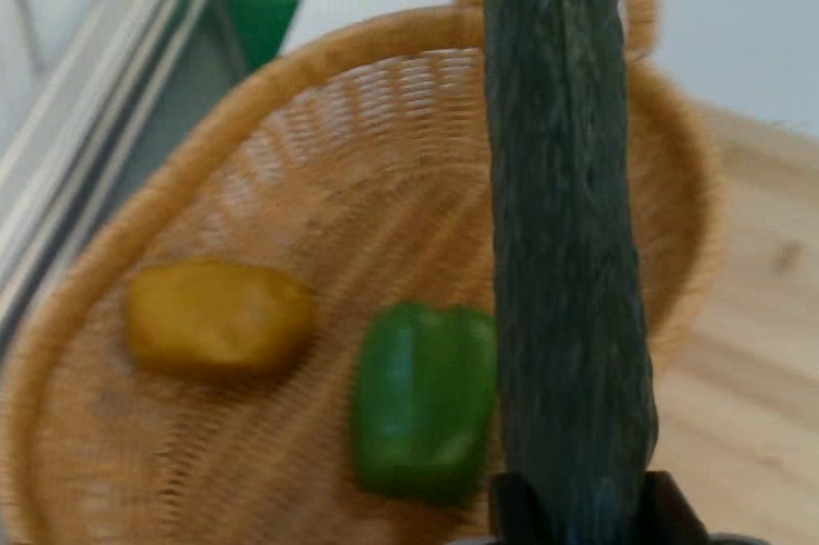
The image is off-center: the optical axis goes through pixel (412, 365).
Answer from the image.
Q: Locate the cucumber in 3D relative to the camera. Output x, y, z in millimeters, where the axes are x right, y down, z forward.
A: (29, -20, 175)
